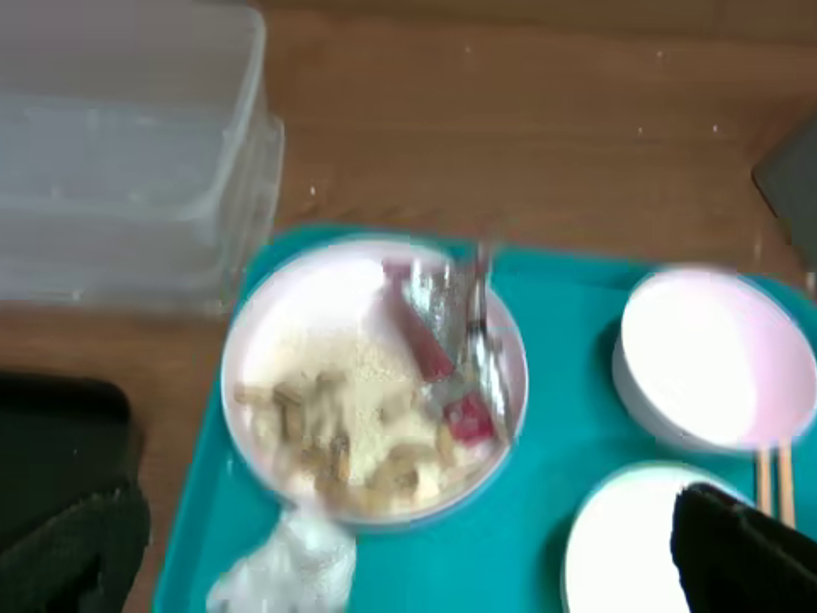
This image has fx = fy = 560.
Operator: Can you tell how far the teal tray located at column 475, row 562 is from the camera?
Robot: Depth: 12.0 inches.
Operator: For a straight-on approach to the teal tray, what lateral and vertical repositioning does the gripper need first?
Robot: Just 1.4 inches to the right and 7.4 inches down.
